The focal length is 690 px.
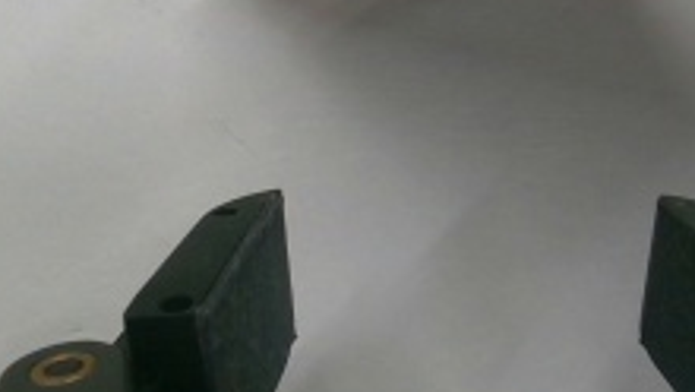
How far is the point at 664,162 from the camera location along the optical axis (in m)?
0.169

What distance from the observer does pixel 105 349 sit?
73 millimetres

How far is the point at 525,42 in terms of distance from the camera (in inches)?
7.43

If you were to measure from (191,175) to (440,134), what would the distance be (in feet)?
0.192

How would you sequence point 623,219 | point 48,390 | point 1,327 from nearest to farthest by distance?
point 48,390 → point 1,327 → point 623,219

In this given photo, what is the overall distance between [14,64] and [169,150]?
0.041 m

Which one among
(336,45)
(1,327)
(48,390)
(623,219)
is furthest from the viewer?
(336,45)

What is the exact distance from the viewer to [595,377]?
13.2 cm

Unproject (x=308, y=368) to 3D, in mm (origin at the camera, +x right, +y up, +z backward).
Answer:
(-7, -33, -128)

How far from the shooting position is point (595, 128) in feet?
0.568

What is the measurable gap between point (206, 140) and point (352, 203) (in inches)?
1.38

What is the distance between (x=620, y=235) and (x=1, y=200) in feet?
0.433

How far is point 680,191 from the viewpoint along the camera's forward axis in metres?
0.163

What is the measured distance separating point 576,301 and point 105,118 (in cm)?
11.0

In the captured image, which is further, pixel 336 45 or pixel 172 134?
pixel 336 45

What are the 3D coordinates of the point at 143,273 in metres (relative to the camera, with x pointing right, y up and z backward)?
(-0.039, -0.015, -0.137)

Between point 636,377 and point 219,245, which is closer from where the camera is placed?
point 219,245

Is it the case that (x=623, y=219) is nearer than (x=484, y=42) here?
Yes

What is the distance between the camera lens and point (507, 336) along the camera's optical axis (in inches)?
5.34

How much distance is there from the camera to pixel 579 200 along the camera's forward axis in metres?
0.159

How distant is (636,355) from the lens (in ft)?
0.445

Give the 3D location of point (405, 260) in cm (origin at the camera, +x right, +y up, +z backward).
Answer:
(1.3, -1.4, -14.4)

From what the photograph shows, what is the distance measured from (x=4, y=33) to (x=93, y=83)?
0.025 meters
